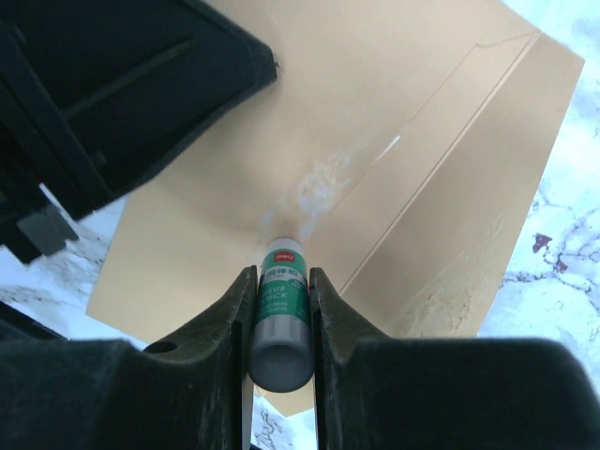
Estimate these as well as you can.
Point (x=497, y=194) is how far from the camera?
15.6 centimetres
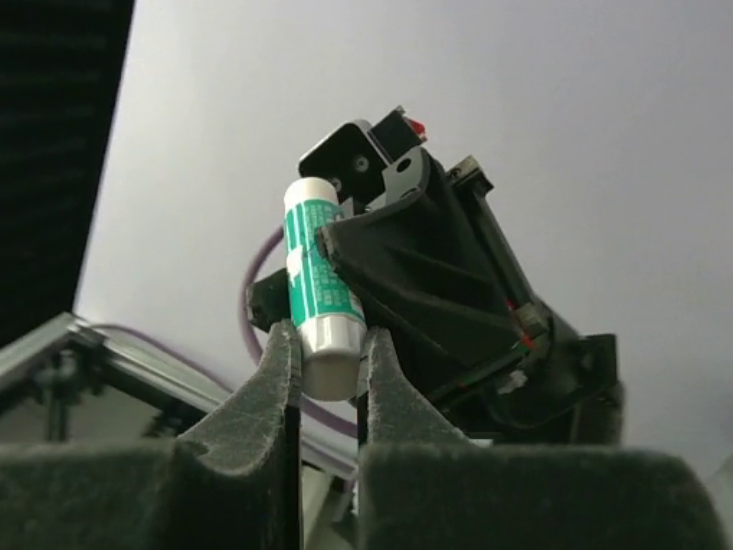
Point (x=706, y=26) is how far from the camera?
55.2 centimetres
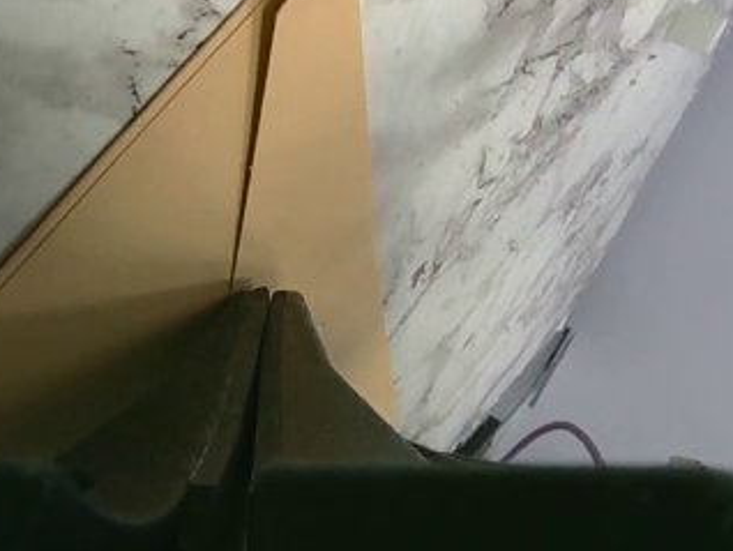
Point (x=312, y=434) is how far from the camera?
8.8 centimetres
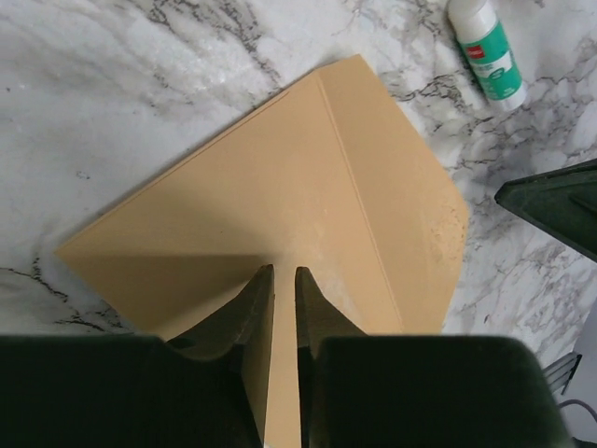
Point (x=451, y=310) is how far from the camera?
29.4 centimetres
